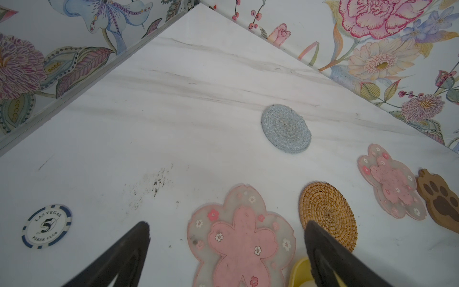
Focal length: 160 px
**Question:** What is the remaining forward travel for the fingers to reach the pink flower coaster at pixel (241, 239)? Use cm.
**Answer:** About 7.9 centimetres.

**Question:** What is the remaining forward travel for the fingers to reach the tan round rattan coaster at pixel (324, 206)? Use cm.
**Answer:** About 13.3 centimetres.

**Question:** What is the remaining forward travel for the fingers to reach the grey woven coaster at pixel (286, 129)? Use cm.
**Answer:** About 24.0 centimetres.

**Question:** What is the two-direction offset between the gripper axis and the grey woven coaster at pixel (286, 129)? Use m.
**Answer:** Right by 0.124 metres / down by 0.044 metres.

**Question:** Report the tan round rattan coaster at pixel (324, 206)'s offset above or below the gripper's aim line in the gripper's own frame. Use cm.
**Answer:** Down by 13.0 centimetres.

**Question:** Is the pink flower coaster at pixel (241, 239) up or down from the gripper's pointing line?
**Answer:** Down.

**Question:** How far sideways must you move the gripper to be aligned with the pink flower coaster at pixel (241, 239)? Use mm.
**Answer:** Right by 21 millimetres.

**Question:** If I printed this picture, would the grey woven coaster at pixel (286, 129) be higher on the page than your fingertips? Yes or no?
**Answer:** Yes.

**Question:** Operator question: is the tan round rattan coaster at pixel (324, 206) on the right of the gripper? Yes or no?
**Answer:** Yes.

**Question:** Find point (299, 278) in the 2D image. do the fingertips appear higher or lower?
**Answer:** Higher.

